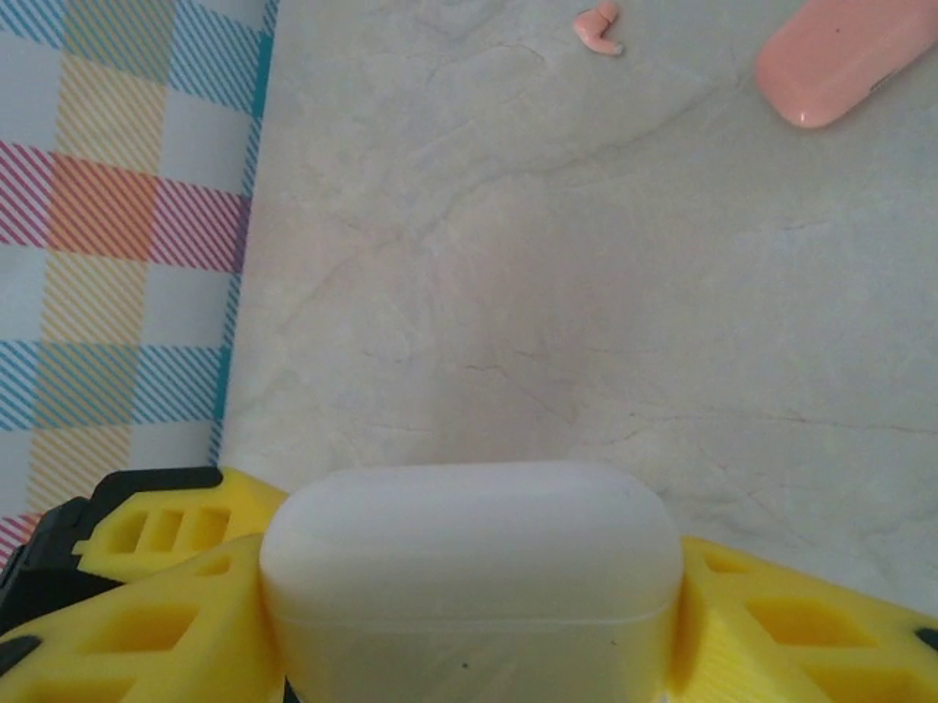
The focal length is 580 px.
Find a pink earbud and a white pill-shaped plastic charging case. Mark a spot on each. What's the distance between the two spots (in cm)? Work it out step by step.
Pink earbud: at (591, 22), depth: about 30.2 cm
White pill-shaped plastic charging case: at (500, 582), depth: about 7.0 cm
Offset across the image: about 21.3 cm
Depth offset = 30.2 - 7.0 = 23.2 cm
Distance = sqrt(offset across the image^2 + depth offset^2) = sqrt(21.3^2 + 23.2^2) = 31.5 cm
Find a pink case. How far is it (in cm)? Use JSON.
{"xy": [839, 50], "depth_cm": 21.4}
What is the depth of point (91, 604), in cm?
7.0
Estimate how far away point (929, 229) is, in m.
0.209
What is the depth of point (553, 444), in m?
0.322
